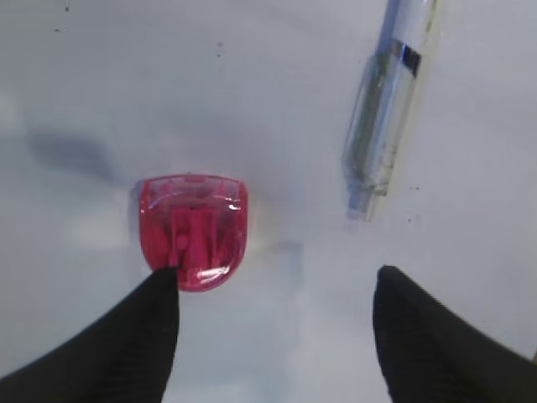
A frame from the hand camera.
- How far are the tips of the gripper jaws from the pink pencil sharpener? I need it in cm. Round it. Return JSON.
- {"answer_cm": 4}
